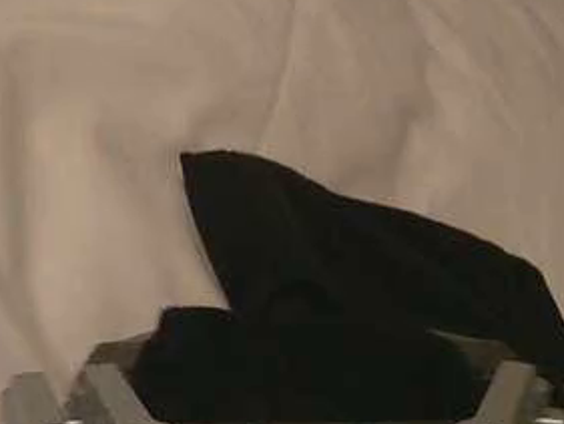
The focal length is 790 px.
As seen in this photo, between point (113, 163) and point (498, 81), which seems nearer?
point (113, 163)

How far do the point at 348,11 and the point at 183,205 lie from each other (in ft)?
0.688

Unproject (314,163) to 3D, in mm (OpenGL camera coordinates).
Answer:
(14, 21, -348)

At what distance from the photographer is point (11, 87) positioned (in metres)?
0.264

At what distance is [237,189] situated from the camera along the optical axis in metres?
0.285

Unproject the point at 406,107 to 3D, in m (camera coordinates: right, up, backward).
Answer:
(0.067, 0.056, -0.428)

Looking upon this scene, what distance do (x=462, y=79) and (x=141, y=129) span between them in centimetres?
26.8

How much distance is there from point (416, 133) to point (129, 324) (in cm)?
23.3

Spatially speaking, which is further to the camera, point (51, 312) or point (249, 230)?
point (249, 230)

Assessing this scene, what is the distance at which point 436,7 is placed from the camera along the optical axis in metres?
0.556

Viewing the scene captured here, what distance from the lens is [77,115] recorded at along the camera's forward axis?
27.4 centimetres

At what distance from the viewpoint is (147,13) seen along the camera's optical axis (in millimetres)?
338

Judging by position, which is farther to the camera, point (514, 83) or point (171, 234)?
point (514, 83)

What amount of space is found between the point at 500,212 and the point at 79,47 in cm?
24.0

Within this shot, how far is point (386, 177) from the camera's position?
1.250 feet

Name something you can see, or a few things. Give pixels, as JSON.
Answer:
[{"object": "dark sleeve cloth", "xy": [308, 264]}]

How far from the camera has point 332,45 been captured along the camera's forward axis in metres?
0.405

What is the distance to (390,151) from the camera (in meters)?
0.396
